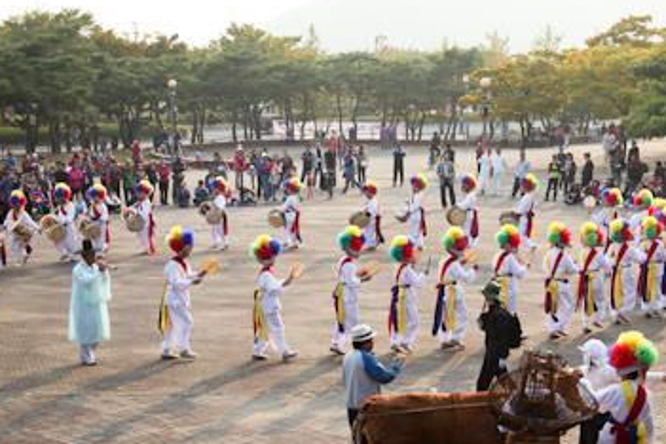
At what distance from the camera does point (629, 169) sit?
120 feet

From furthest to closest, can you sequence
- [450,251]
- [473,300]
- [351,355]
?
[473,300] > [450,251] > [351,355]

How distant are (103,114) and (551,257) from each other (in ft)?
154

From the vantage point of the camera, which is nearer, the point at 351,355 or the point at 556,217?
the point at 351,355

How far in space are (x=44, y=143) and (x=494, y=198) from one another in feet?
114

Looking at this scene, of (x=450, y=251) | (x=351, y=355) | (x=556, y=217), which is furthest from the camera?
(x=556, y=217)

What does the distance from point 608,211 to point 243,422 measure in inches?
418

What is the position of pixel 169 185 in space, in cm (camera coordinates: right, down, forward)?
(-556, -126, 3864)

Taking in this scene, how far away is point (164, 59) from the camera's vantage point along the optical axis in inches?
2405

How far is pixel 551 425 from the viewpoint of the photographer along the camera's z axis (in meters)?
8.63

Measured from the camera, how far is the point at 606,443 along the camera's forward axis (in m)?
8.93

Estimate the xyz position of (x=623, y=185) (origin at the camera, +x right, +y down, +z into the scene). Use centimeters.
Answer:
(1001, -128, 3800)

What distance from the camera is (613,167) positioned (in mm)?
39007

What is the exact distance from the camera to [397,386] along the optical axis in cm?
1372

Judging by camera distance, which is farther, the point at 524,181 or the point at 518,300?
the point at 524,181

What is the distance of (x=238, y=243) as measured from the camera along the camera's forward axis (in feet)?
88.0

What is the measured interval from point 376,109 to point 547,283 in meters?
60.9

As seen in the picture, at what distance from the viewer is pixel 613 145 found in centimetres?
4539

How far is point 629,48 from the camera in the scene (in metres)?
58.1

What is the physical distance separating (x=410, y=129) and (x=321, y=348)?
5915 cm

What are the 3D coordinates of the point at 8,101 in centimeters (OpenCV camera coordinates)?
(-1364, -508, 4812)

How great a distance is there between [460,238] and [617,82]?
43.1 m
